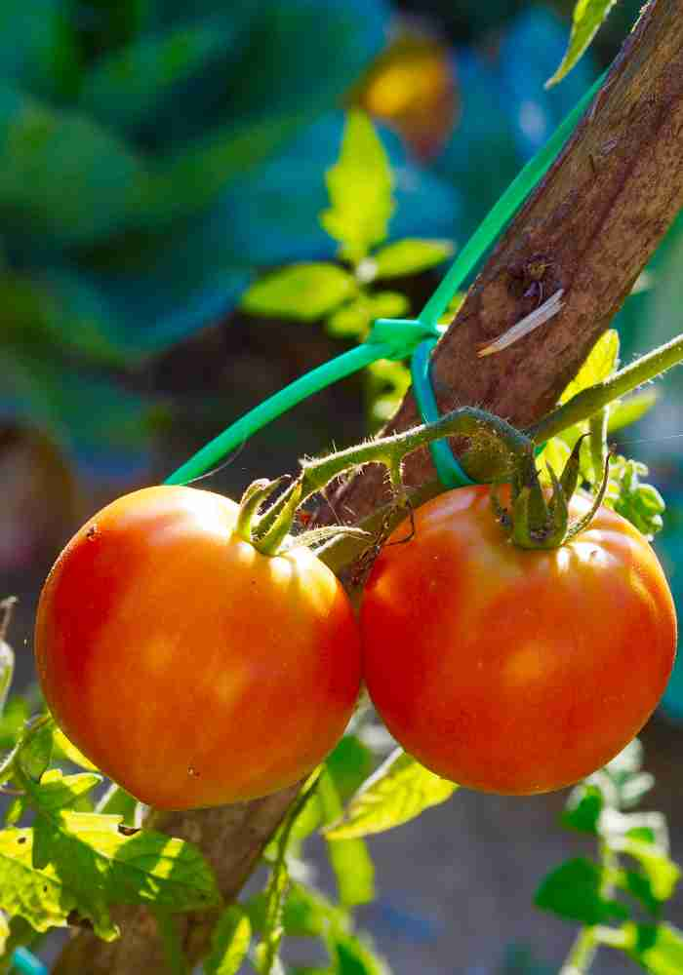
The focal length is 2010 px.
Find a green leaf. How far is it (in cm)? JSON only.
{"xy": [359, 191], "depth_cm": 55.2}
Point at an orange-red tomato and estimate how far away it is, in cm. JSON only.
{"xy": [193, 653], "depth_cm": 39.2}
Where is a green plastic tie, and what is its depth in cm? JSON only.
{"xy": [394, 330], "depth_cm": 47.2}
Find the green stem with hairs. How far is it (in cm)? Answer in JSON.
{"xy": [417, 440], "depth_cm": 40.3}
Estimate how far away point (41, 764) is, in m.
0.44
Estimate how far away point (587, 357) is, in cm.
46.6
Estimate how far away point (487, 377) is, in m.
0.47
